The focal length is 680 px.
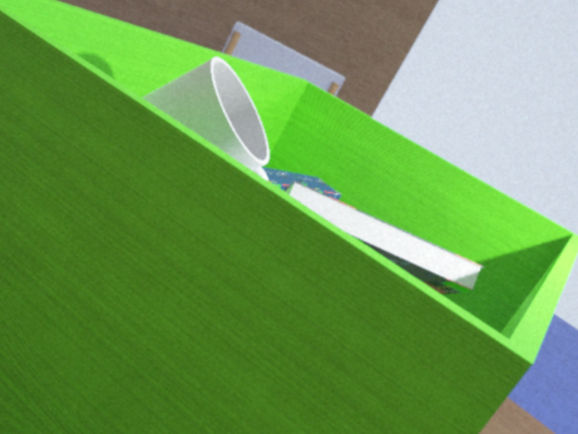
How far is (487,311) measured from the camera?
850 millimetres

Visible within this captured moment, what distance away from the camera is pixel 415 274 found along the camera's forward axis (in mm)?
727

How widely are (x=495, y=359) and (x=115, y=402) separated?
19.4 cm

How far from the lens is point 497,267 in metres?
0.84

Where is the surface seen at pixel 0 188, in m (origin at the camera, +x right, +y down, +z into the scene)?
(-0.167, -0.017, 0.377)

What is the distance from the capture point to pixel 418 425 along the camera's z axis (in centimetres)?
28.6

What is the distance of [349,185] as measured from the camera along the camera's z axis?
0.91m

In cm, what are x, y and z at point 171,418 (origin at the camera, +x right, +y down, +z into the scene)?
(-6.0, 10.3, 33.7)

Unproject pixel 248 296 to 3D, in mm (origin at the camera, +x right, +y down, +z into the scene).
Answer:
(-19, 37, 315)

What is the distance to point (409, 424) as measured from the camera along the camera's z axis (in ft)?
0.94

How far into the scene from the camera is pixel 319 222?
11.78 inches

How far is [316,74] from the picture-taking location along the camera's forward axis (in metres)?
2.38

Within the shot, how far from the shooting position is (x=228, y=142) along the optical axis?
1.631ft
